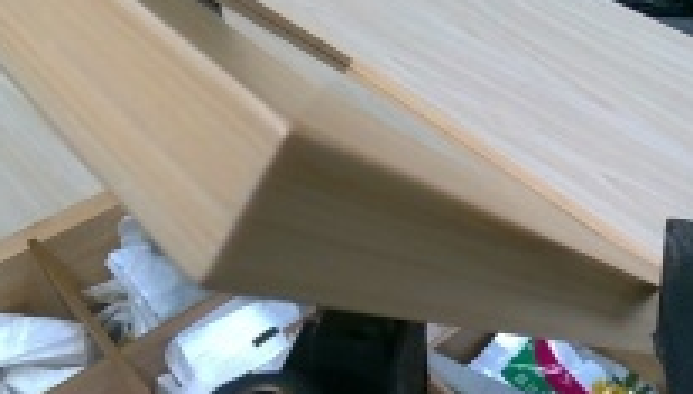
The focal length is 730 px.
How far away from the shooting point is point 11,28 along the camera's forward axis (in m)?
0.08

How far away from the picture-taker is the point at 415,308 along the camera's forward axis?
7.0 centimetres

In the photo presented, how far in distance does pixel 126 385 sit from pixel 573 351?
0.15 m

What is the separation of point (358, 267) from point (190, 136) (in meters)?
0.02

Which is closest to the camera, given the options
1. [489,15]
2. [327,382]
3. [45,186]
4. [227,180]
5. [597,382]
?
[227,180]

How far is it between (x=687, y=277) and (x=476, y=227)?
0.111ft

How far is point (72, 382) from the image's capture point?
0.25m

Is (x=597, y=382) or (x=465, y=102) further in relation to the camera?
(x=465, y=102)

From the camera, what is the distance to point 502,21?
534mm

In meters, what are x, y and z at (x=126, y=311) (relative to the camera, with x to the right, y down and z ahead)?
(-0.081, 0.044, 0.293)

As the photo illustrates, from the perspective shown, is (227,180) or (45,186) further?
(45,186)

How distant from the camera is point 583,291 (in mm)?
87

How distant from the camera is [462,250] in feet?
0.22

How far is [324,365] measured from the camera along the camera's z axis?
74mm

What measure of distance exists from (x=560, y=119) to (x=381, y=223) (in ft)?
1.34

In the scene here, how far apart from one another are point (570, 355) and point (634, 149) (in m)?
0.21

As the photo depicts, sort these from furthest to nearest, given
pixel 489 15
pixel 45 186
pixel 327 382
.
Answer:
pixel 489 15 → pixel 45 186 → pixel 327 382

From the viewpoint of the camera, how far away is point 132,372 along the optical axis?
25.0 centimetres

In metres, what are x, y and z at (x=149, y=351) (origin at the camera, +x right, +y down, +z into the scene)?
(-0.064, 0.052, 0.259)

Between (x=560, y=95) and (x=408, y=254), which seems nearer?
(x=408, y=254)

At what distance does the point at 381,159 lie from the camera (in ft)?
0.18

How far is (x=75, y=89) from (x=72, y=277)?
0.26m

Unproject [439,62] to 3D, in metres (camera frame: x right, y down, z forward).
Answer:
(0.065, -0.092, 0.500)
